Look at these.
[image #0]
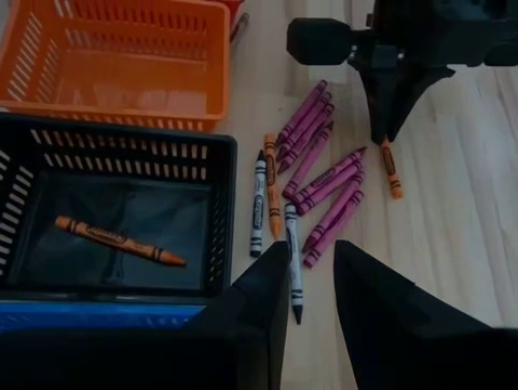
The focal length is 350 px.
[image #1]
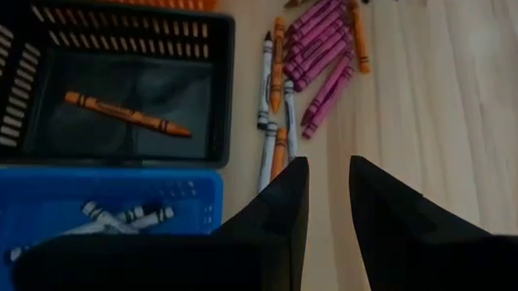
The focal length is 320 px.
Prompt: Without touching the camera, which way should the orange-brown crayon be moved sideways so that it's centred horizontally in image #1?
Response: Right.

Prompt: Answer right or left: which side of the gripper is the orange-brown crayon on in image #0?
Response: Left.

